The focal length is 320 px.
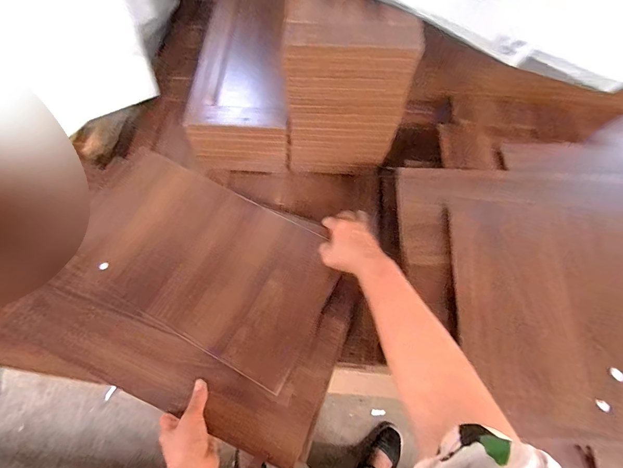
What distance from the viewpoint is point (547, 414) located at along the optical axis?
1.161 ft

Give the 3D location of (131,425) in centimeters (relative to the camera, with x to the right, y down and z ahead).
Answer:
(-63.9, 67.9, 113.7)

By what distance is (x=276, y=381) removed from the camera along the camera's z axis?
457 millimetres

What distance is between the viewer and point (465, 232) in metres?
0.43

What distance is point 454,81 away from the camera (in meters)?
0.67

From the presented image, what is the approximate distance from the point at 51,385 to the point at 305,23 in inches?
56.20

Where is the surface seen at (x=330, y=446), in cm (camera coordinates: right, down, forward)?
(6.4, 71.1, 107.2)

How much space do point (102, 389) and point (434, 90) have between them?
1.41 meters

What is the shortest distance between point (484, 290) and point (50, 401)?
145.5cm

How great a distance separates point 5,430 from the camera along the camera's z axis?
3.732 ft

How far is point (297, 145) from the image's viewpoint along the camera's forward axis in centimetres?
54.7

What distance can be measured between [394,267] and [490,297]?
13.0 centimetres

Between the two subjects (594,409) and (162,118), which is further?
(162,118)

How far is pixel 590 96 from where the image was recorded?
1.992 ft

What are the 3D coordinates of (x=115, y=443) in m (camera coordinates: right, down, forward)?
(-0.682, 0.728, 1.117)

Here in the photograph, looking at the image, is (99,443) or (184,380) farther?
(99,443)

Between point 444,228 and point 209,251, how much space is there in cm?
36.8

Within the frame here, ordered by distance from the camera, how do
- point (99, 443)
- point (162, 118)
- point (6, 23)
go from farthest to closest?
point (99, 443), point (162, 118), point (6, 23)

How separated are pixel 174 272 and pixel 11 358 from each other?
0.77m

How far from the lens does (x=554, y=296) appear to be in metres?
0.40

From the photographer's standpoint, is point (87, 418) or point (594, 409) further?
point (87, 418)

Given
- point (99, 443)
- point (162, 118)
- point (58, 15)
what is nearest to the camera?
point (58, 15)

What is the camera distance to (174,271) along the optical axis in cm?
51.6
